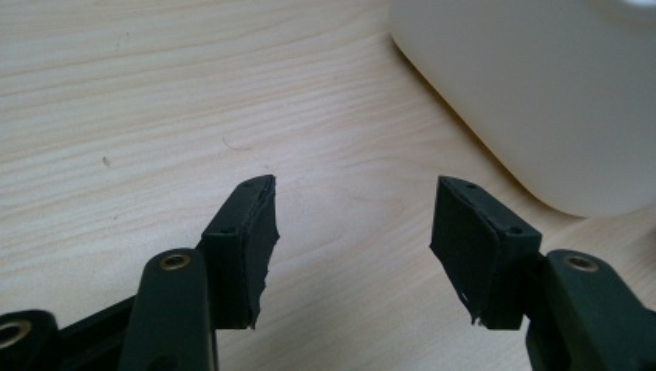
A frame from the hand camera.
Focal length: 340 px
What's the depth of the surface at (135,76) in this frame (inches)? 6.8
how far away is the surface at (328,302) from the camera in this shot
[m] 0.128
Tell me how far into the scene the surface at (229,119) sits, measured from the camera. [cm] 16.7
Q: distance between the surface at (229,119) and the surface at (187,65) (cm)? 4.5
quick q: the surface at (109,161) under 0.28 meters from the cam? yes
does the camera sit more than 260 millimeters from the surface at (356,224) no
